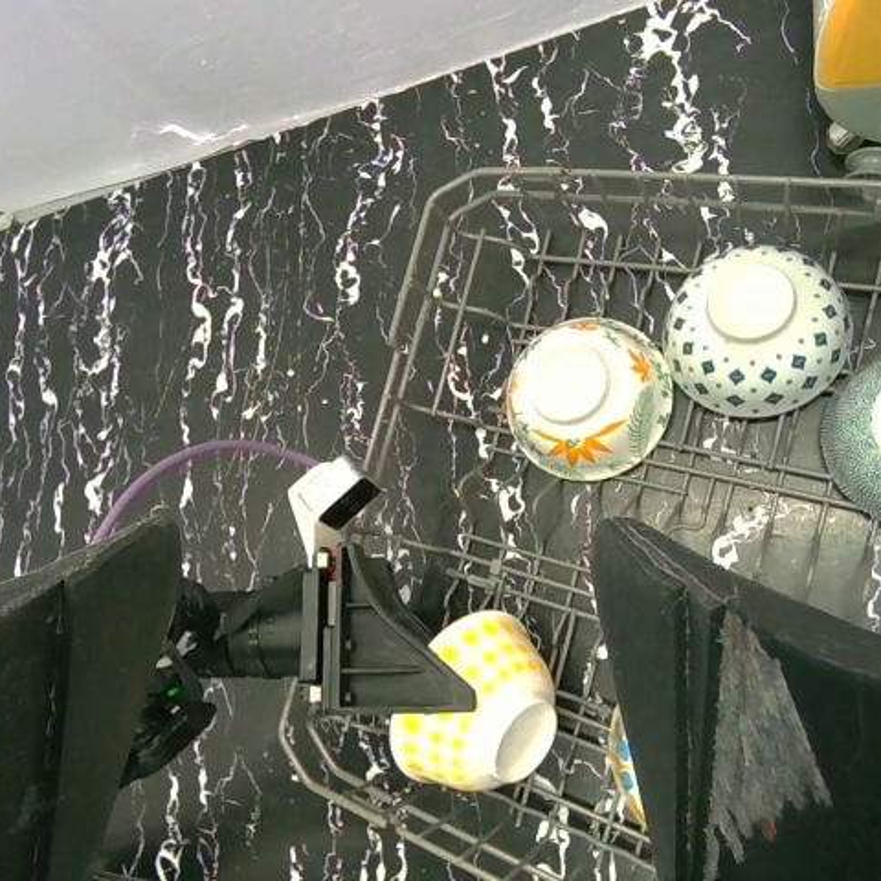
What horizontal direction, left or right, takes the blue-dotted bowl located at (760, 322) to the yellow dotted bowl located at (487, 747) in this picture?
left
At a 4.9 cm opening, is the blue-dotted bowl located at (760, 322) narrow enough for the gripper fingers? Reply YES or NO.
NO
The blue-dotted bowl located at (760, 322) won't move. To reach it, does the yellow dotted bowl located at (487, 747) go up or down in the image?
up
